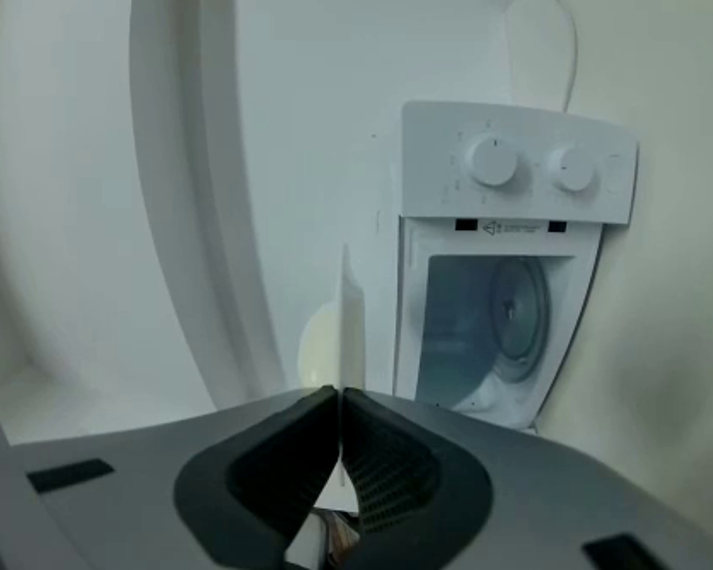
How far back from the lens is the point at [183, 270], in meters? Roughly 0.441 meters.
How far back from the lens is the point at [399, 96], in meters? Roughly 0.314 meters.
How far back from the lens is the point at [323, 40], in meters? Roughly 0.277 meters.
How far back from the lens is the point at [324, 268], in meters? Roughly 0.428 meters.
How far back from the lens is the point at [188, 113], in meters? Roughly 0.325 meters.
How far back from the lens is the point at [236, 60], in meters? Roughly 0.289 meters.
